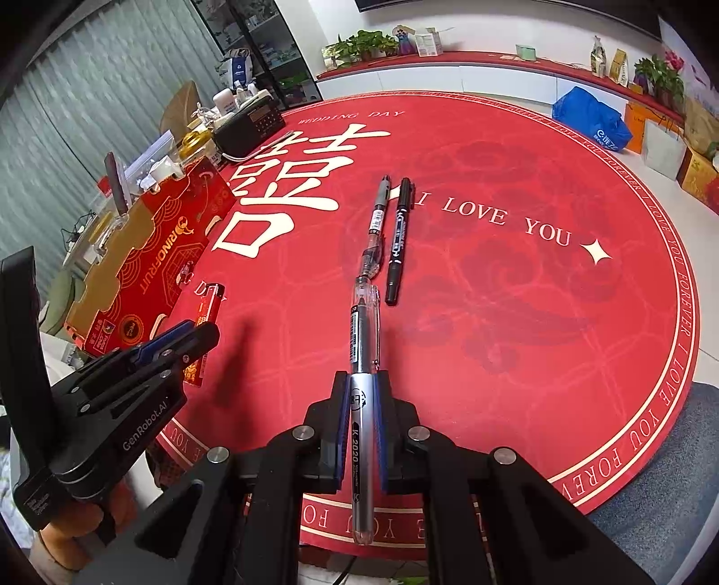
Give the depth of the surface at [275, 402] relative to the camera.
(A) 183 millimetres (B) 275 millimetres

(A) 183 millimetres

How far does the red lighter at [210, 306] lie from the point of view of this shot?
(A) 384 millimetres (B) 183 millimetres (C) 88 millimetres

(B) 183 millimetres

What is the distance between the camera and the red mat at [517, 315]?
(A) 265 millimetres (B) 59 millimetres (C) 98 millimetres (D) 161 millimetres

(D) 161 millimetres

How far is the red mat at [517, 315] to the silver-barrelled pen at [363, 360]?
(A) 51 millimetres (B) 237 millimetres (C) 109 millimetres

(C) 109 millimetres

